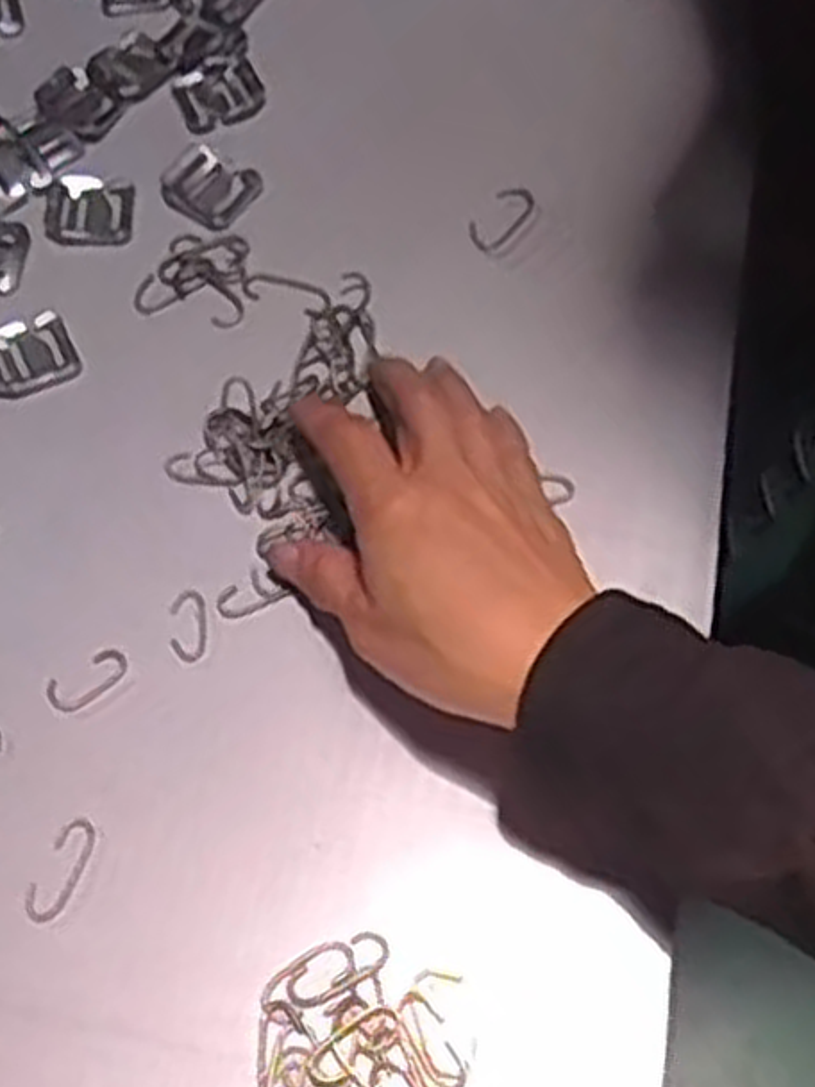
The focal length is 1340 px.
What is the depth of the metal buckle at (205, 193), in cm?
53.2
